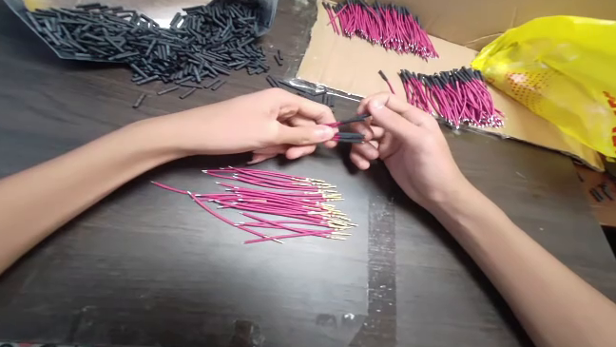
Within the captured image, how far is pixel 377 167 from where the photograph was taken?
11.61 inches

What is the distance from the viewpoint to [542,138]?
0.36 m

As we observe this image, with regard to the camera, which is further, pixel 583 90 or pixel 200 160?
pixel 583 90

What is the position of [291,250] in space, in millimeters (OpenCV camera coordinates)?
(-11, 75, 245)

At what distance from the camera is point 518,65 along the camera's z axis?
358mm

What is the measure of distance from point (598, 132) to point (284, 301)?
1.355ft

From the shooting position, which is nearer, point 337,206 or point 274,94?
point 274,94

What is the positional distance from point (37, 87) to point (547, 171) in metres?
0.53

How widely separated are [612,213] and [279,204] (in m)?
0.42

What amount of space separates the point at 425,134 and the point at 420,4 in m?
0.32

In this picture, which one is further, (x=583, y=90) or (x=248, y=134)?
(x=583, y=90)

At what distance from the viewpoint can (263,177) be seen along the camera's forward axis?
0.26 m

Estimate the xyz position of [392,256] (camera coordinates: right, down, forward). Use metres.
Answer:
(0.070, 0.088, 0.261)

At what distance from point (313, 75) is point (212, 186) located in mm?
191

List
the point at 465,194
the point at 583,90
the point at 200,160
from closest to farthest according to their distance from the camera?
1. the point at 465,194
2. the point at 200,160
3. the point at 583,90

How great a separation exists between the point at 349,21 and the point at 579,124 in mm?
339

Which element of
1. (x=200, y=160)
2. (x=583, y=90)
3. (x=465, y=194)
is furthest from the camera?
(x=583, y=90)

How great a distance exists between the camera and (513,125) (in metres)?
0.35

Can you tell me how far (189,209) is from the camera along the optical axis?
0.784 ft

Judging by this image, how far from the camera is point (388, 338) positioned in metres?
0.24

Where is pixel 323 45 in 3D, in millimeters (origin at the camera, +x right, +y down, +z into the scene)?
(19, -210, 344)

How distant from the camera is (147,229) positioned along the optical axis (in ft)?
0.75

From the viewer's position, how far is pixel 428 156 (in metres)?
0.22
